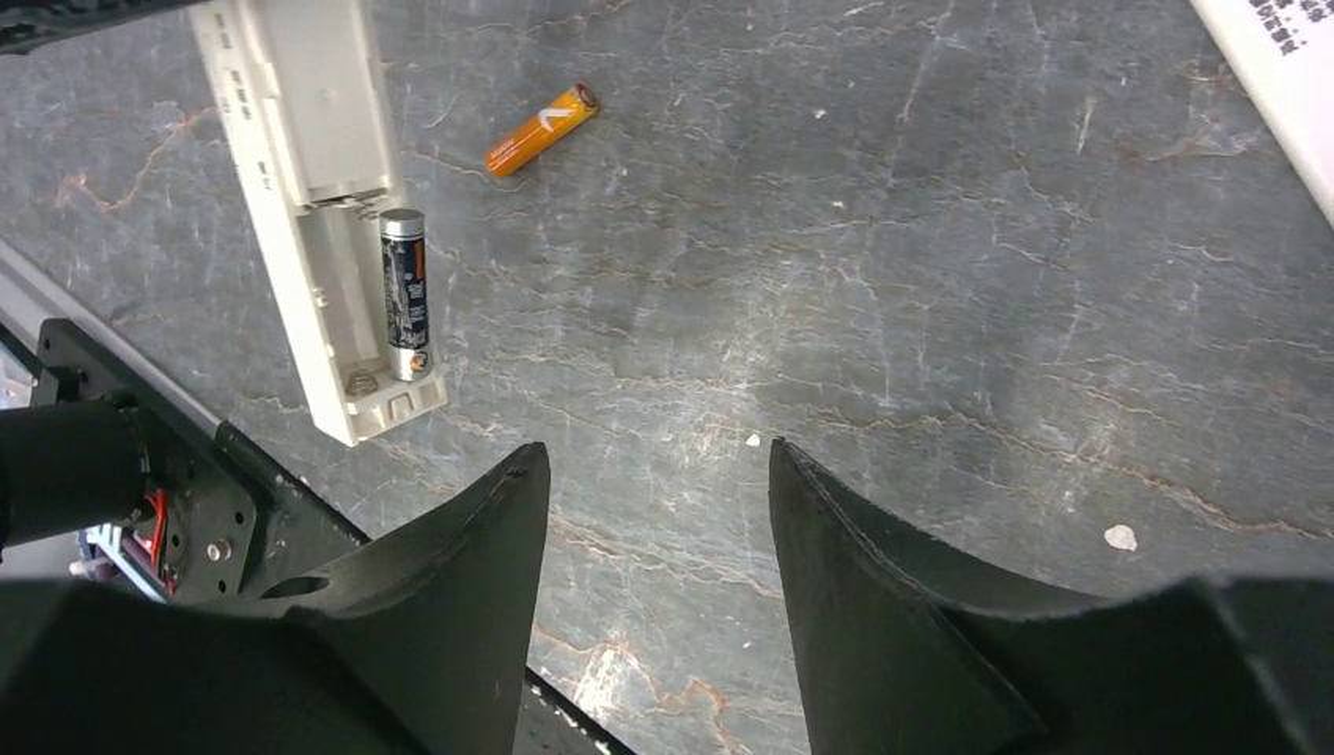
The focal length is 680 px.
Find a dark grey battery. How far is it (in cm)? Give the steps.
Pixel: (400, 220)
Edges: (401, 209), (410, 380)
Size in pixels = sqrt((410 - 401)^2 + (380 - 209)^2) = 171 px
True size ≈ 4.3 cm
Distance = focal length * true size / size in pixels = 680 * 4.3 / 171 = 17.1 cm
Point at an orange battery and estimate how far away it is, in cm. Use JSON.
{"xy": [571, 109], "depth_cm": 21.6}
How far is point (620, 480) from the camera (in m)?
0.232
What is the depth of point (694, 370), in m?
0.216
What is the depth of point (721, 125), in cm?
20.4
